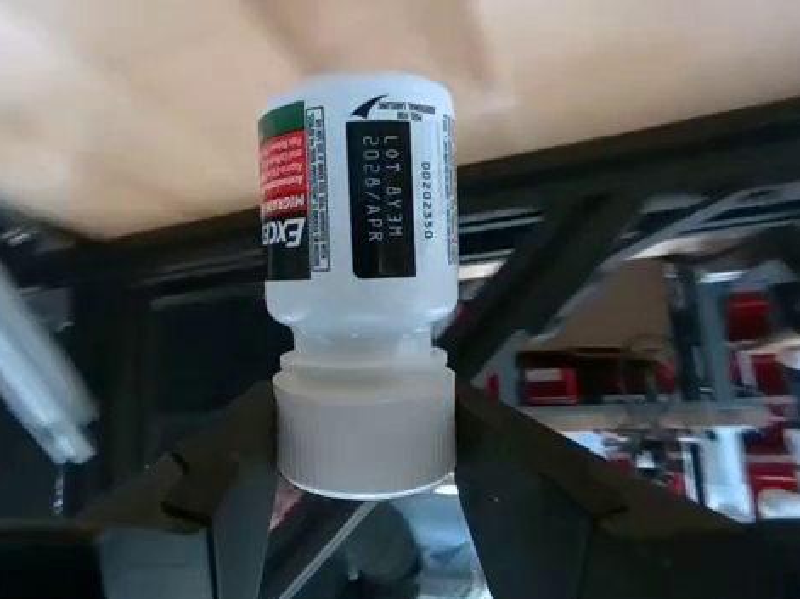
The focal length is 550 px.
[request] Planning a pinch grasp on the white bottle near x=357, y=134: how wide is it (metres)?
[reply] Approx. 0.031 metres
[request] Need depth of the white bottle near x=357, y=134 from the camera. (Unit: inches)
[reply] Approx. 3.2 inches
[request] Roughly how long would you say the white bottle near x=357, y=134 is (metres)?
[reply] Approx. 0.065 metres
